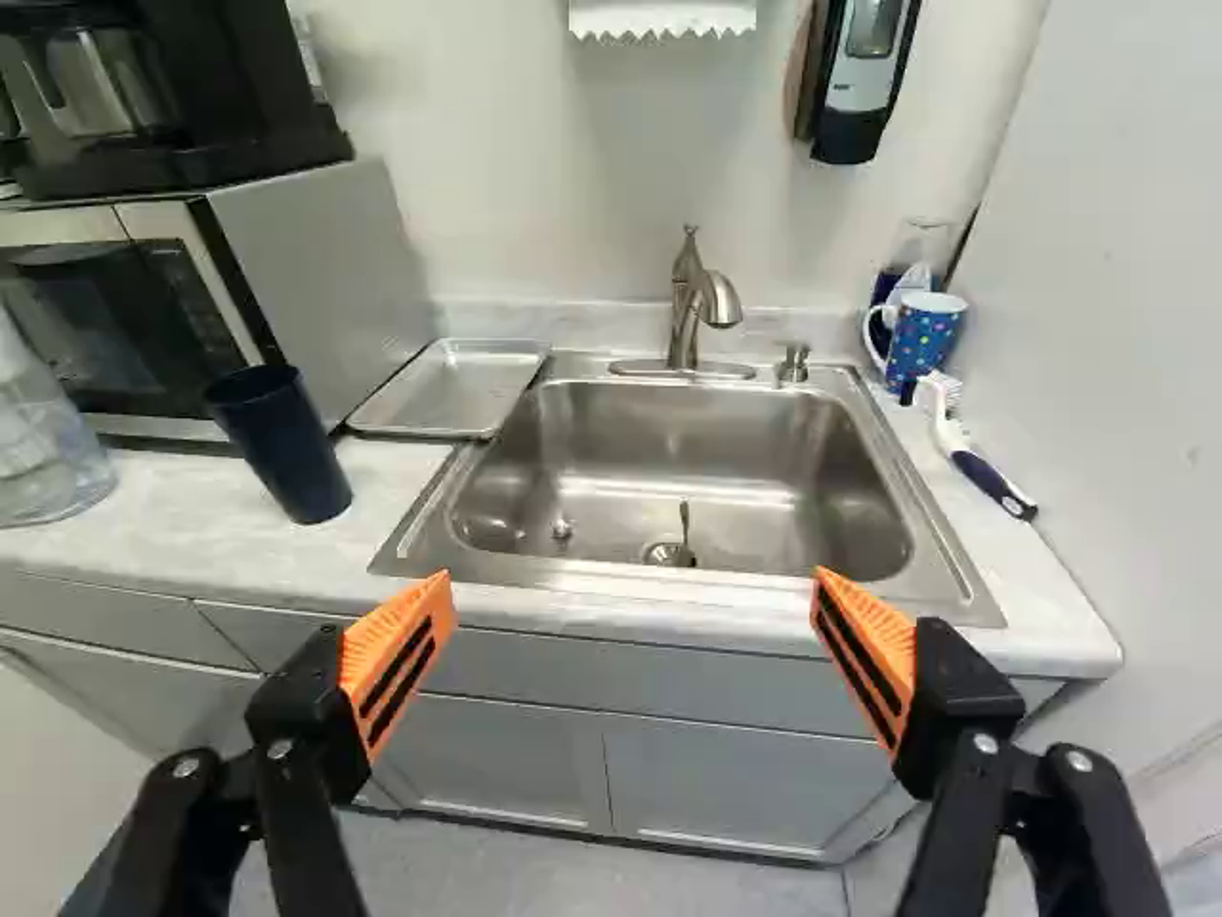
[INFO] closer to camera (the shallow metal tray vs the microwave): the microwave
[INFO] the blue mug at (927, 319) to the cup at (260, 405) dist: 779mm
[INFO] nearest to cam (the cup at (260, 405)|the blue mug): the cup
